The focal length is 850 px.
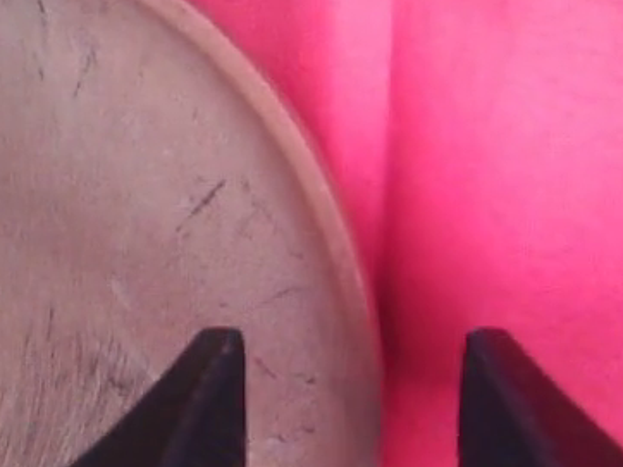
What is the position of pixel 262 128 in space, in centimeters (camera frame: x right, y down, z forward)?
(-0.8, -1.7, 13.6)

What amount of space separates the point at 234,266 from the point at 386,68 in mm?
42

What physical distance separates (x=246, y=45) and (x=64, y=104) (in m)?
0.037

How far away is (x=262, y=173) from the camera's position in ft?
0.452

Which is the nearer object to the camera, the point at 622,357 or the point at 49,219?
the point at 622,357

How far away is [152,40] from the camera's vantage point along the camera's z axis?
14.3 centimetres

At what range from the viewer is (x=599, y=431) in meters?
0.090

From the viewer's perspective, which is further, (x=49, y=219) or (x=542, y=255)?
(x=49, y=219)

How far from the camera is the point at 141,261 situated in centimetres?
15.6

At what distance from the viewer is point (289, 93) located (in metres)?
0.141

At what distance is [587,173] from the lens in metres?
0.120

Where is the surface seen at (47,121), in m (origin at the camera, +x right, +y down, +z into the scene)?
(-0.049, -0.021, 0.159)

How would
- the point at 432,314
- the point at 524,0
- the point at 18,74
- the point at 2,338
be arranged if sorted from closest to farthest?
the point at 524,0
the point at 432,314
the point at 18,74
the point at 2,338

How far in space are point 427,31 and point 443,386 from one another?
57 millimetres

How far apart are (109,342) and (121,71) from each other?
2.03 inches

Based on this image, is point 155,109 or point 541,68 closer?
point 541,68

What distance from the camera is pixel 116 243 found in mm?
158

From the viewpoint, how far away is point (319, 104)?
0.456 ft

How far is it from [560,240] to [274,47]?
0.056 metres

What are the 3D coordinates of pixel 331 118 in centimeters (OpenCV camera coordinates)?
(0.3, -1.9, 13.9)

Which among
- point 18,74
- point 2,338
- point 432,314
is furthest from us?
point 2,338

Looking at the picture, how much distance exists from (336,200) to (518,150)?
0.099 feet

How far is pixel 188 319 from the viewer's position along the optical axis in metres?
0.154
